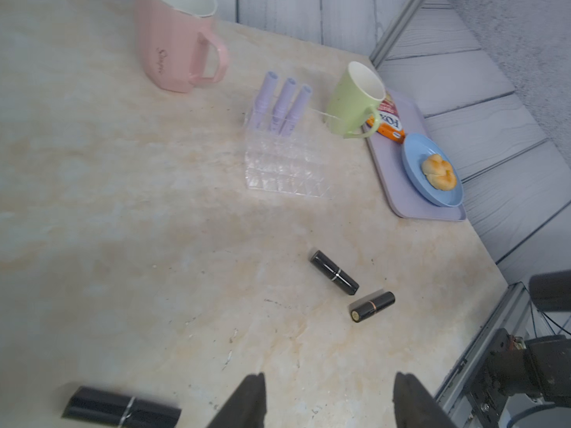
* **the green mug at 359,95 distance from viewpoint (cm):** 44.3
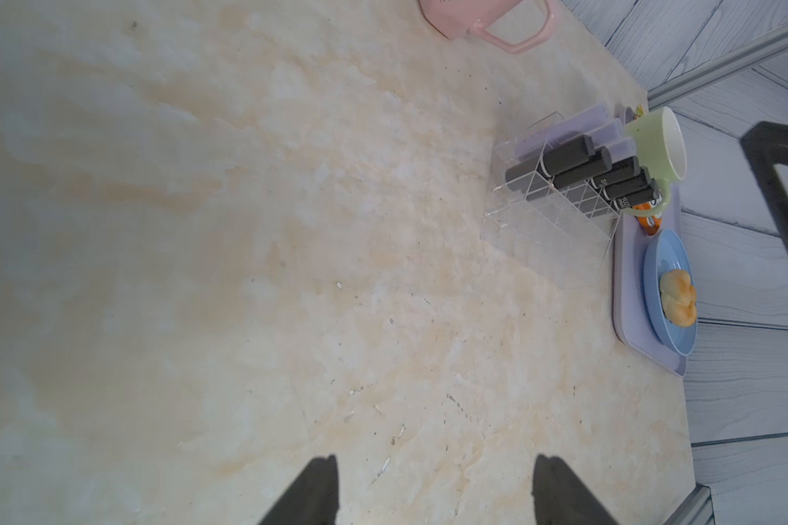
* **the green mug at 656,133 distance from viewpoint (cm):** 39.6
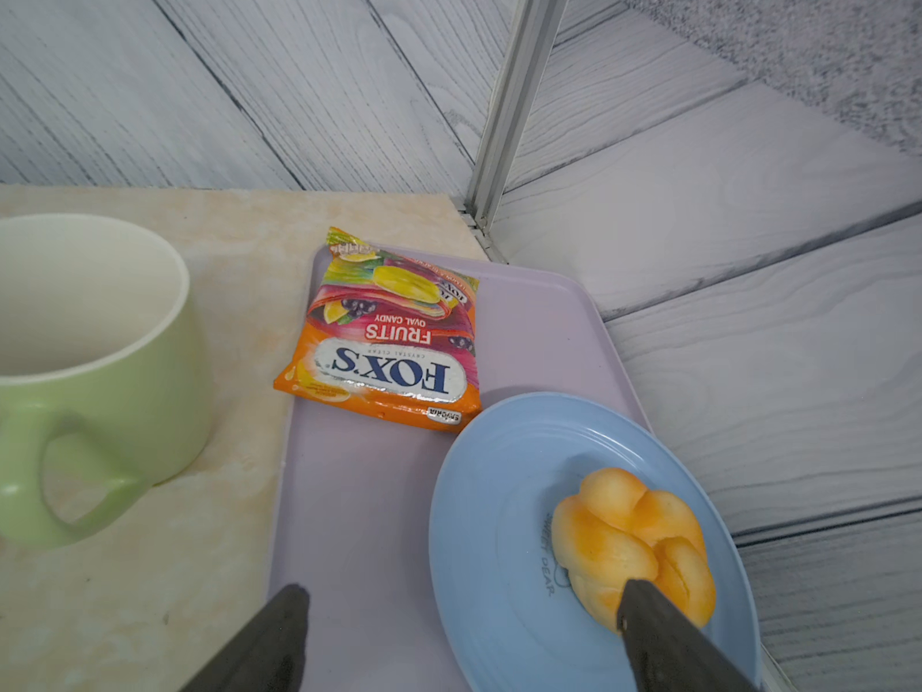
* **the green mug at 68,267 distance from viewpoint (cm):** 16.5
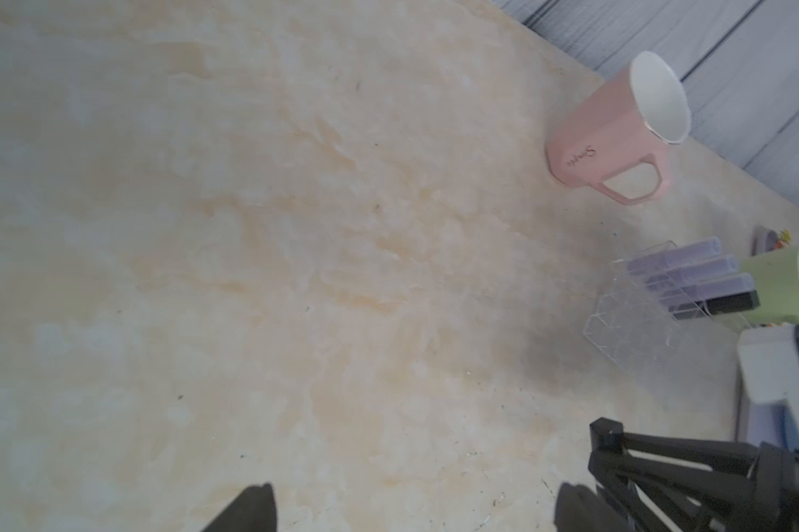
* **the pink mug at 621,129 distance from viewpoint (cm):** 32.4
